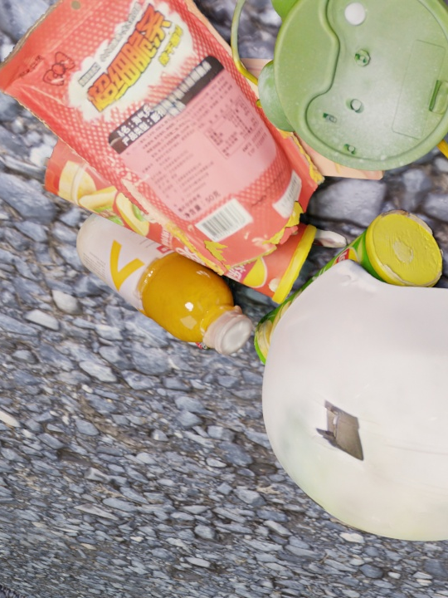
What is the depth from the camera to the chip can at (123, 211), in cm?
62.5
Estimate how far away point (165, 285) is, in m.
0.630
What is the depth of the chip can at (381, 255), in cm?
68.4
